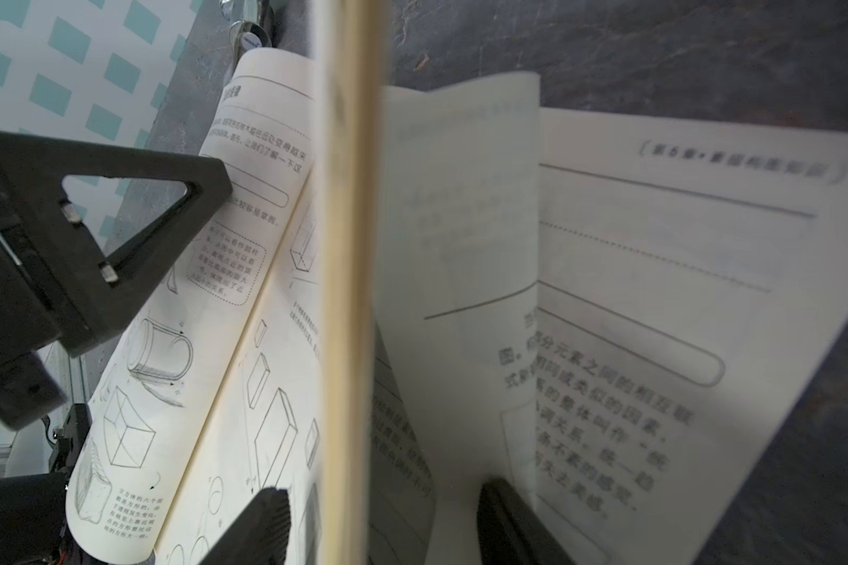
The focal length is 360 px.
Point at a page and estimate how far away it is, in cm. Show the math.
Location: (158, 385)
Endpoints: (88, 552), (295, 55)
Apparent span = sqrt((295 - 88)^2 + (552 - 55)^2) = 538 px
Actual span: about 27.4 cm
Depth = focal length * actual span / apparent span = 360 * 27.4 / 538 = 18.3 cm
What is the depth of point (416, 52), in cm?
17.3
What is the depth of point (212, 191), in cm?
16.5
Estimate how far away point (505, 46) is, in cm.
14.2
